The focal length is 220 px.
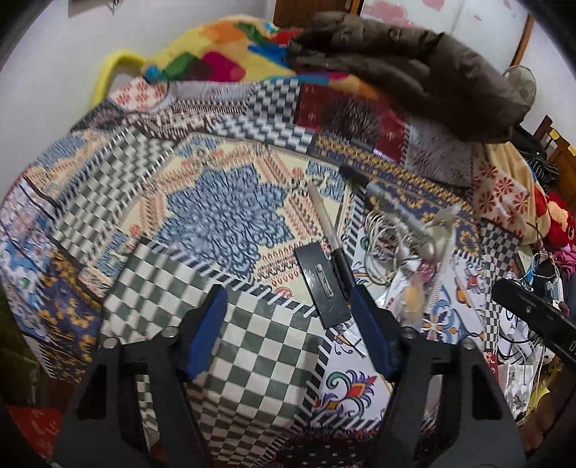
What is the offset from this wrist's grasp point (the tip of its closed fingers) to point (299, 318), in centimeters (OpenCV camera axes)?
(0.9, 3.3, 3.3)

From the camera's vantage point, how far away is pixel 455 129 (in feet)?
0.945

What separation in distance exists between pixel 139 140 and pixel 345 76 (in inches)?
14.30

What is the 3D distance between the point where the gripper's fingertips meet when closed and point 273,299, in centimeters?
4.5

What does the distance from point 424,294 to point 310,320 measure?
0.109m

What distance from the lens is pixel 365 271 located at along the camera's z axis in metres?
0.191

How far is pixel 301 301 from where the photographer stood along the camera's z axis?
0.171 meters

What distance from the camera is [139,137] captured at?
258 millimetres

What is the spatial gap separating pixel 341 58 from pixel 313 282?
429mm

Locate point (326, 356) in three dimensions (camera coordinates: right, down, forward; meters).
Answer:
(0.029, 0.096, 0.149)

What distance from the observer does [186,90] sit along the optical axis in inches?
16.07

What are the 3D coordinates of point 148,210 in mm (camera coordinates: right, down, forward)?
(-147, -23, 199)

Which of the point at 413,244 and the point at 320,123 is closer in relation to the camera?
the point at 413,244

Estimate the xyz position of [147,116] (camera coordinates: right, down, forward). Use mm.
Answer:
(-256, -210, 301)

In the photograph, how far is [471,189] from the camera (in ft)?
0.996

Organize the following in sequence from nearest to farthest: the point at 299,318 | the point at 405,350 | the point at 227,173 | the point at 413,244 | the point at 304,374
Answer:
1. the point at 405,350
2. the point at 304,374
3. the point at 299,318
4. the point at 413,244
5. the point at 227,173

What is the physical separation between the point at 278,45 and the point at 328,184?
56.1cm

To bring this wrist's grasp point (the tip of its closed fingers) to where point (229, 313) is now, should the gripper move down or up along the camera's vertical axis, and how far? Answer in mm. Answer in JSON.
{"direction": "down", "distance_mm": 28}

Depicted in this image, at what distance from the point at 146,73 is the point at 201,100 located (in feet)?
0.820

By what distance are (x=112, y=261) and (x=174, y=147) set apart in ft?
0.565

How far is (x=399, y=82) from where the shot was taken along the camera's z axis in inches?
11.00

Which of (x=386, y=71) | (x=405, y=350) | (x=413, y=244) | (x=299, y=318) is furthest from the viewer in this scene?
(x=386, y=71)

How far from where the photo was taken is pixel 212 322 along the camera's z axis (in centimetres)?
9.1

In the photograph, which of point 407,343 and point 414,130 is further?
point 414,130

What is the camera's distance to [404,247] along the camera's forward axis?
0.185 meters

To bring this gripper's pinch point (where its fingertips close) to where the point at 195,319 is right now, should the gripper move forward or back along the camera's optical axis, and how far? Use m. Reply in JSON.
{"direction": "back", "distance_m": 0.047}

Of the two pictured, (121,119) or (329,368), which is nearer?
(329,368)
